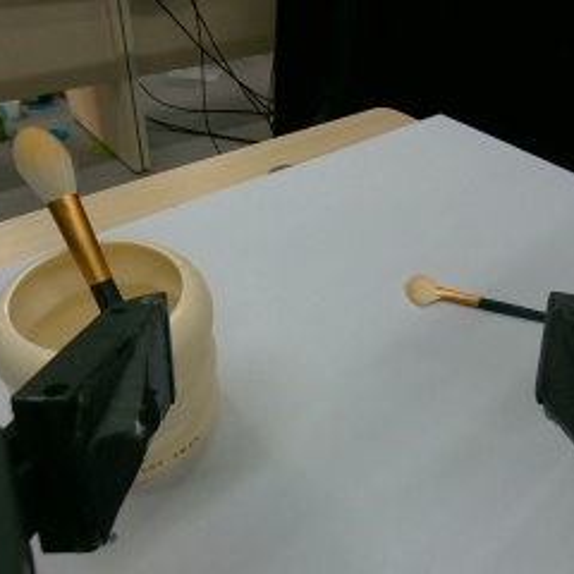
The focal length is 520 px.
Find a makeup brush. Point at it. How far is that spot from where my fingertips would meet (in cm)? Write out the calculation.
Where the fingertips would meet: pixel (359, 322), depth: about 11.4 cm
Makeup brush: pixel (41, 161), depth: about 24.7 cm
Ahead = object depth - fingertip depth = 24.7 - 11.4 = 13.3 cm
Right of the fingertips: about -14.0 cm
Down from the fingertips: about -6.8 cm
Distance = sqrt(ahead^2 + right^2 + down^2) = sqrt(13.3^2 + (-14.0)^2 + (-6.8)^2) = 20.5 cm
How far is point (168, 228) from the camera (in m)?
0.456
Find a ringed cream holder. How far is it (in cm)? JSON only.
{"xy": [41, 307], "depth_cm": 26.4}
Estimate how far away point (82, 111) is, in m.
2.011
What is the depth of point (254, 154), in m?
0.616
